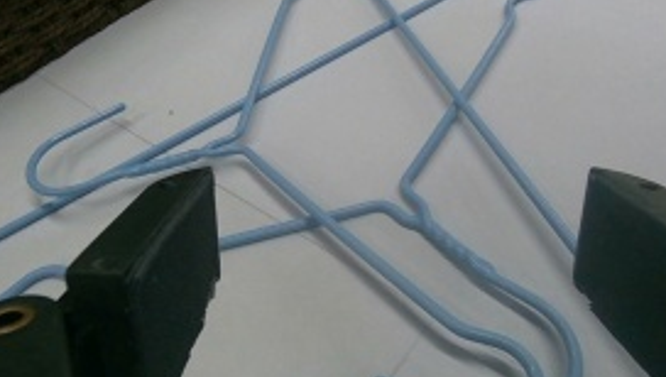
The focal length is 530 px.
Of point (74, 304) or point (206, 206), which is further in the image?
point (206, 206)

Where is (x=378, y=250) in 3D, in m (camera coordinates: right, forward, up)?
(0.017, 0.204, -0.024)

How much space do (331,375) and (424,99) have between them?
0.452ft

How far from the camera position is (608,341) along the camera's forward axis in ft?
0.544

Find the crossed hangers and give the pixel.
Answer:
(405, 67)

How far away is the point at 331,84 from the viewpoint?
274mm

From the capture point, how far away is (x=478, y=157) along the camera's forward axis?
8.85 inches

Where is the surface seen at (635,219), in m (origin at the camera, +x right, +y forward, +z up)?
(0.047, 0.081, -0.005)

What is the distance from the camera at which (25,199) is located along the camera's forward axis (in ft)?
0.843

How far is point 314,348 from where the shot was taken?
183mm

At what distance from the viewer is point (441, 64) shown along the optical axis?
27.0cm

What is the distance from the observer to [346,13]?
12.37 inches

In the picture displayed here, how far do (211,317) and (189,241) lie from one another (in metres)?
0.121

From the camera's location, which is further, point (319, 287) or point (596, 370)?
point (319, 287)

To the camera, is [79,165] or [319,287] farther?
[79,165]

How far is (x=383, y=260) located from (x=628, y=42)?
171mm

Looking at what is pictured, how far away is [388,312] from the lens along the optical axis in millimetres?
187

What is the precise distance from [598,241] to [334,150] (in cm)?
16.0
